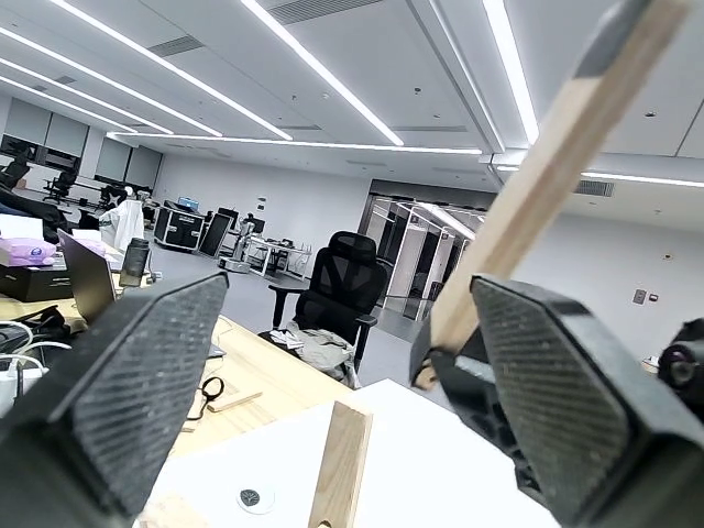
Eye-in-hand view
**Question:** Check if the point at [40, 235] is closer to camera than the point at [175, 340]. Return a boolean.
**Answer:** False

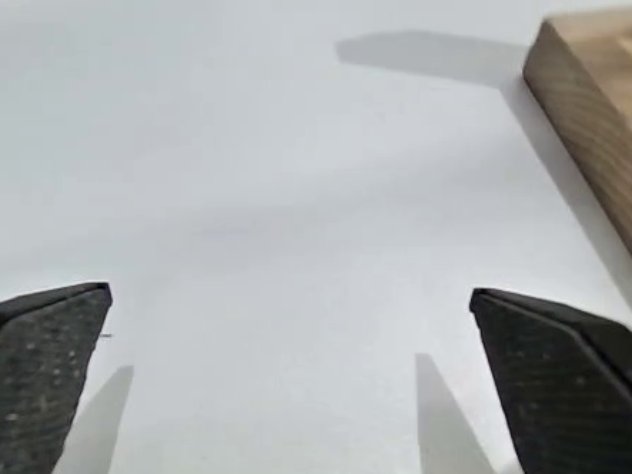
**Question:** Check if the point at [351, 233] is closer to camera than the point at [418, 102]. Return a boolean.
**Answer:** True

